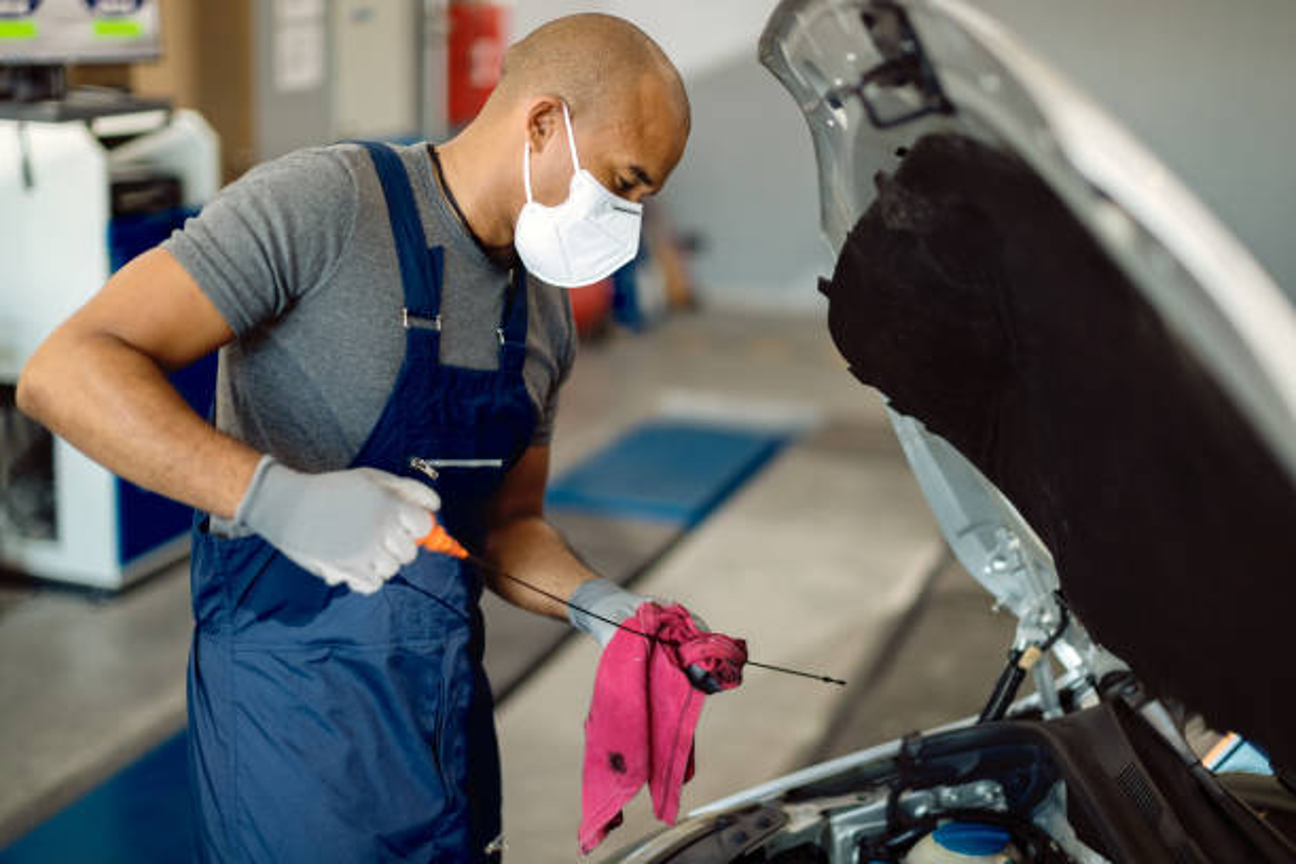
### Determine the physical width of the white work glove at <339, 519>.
0.09 metres.

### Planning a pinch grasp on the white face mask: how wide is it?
0.12 metres.

